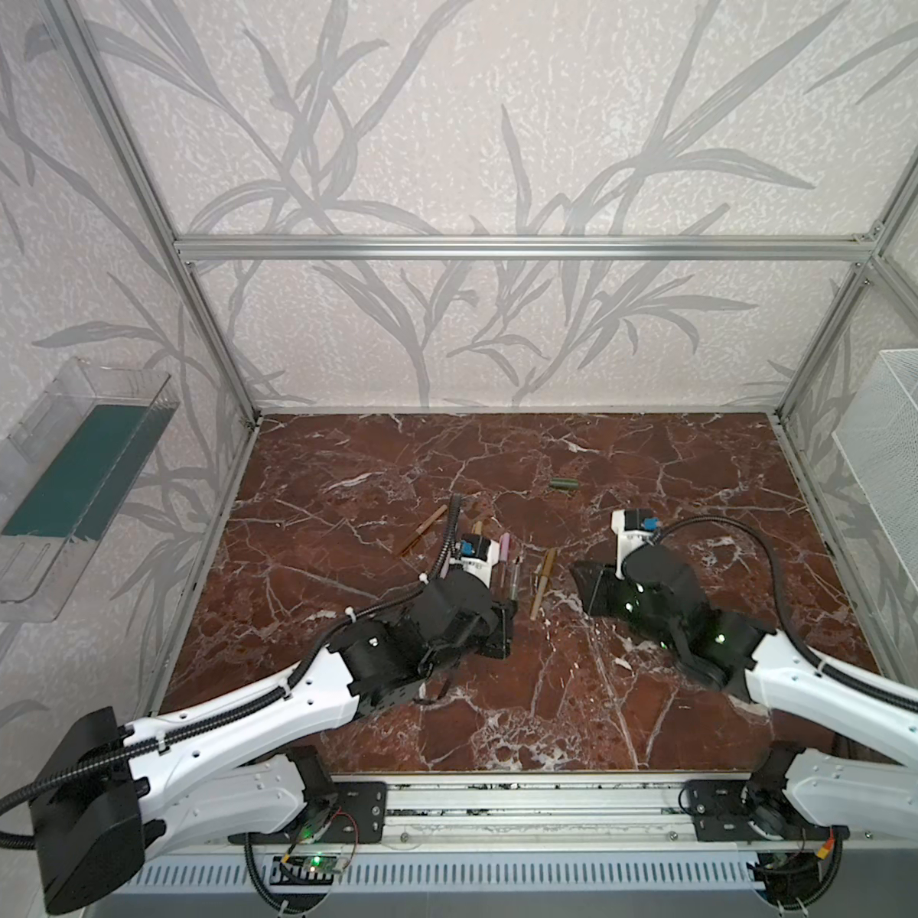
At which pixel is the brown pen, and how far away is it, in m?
(439, 512), 1.071 m
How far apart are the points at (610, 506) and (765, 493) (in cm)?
31.1
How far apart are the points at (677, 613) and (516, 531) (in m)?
0.460
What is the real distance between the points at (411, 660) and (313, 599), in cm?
44.0
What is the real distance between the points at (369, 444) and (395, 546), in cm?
26.5
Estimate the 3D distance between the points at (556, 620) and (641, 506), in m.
0.299
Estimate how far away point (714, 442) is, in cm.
119.3
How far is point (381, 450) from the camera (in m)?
1.177
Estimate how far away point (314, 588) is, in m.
0.975
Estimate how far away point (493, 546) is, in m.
0.709
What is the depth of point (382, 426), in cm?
121.6
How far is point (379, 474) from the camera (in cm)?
113.1
